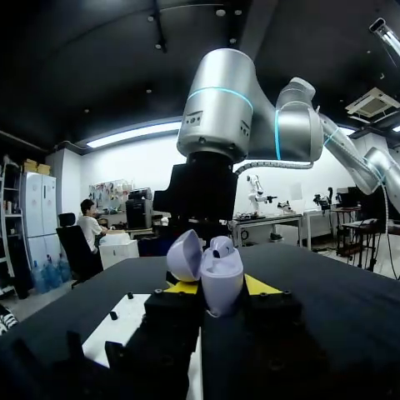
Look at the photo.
* **shallower of the surface at 168,163 and the case at 222,283:** The case at 222,283
* **the surface at 176,65 depth from viewpoint:** 2.3 m
* **distance from camera to the surface at 140,183:** 3.3 m
* **the surface at 273,184 depth:** 3.1 m
* **which nearer the surface at 332,89 or the surface at 200,111:** The surface at 200,111
* **camera range to the surface at 299,209:** 2.4 m
* **distance from the case at 222,283 to the surface at 176,65:** 3.2 m
* **measured distance the surface at 273,184 to the surface at 299,209:** 0.8 m
